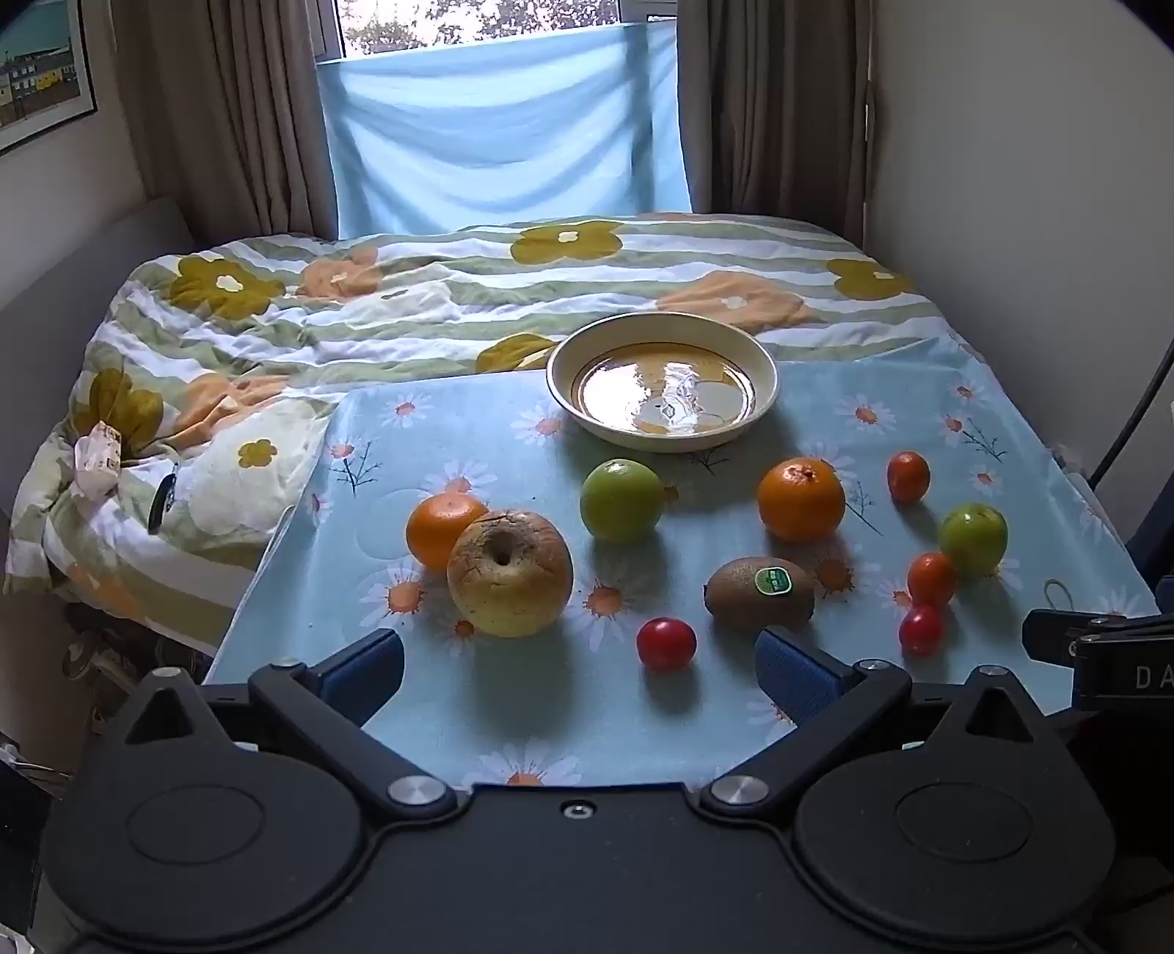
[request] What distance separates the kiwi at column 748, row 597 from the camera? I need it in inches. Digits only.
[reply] 11.6
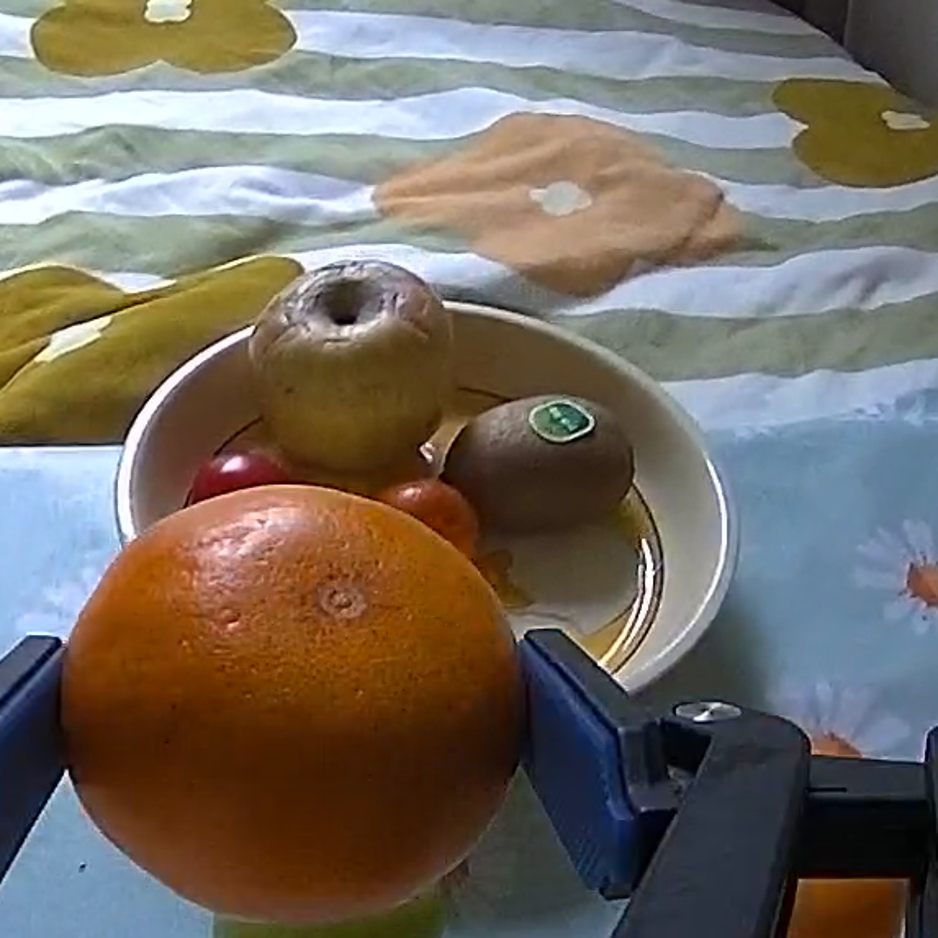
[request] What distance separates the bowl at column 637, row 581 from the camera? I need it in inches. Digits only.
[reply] 15.3
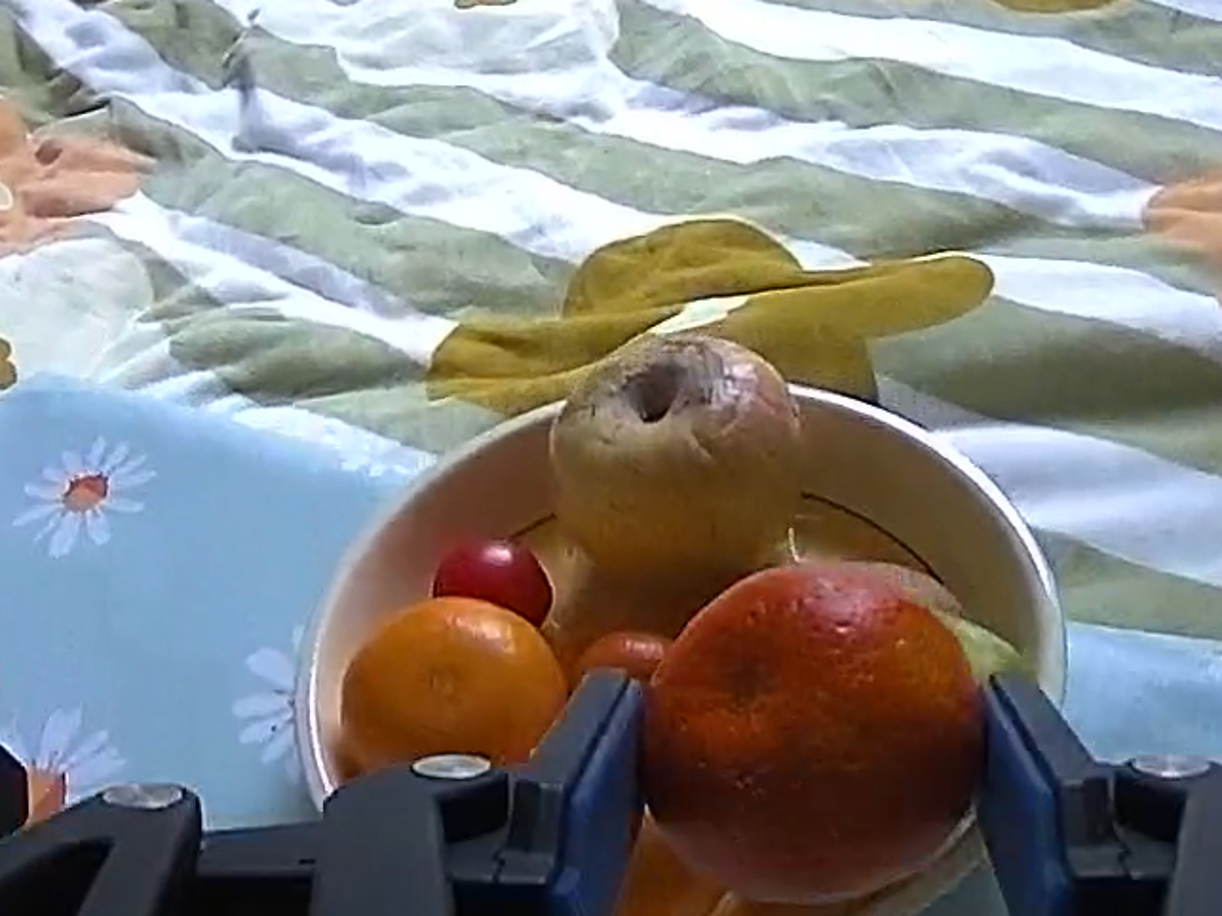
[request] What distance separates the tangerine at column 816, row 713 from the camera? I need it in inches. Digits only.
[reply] 4.9
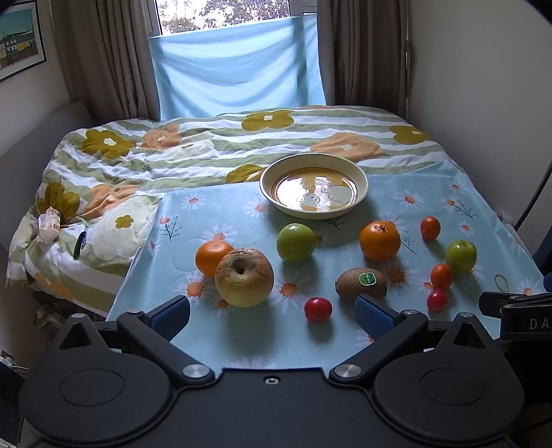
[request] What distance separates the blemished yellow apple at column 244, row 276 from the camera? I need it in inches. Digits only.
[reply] 11.3
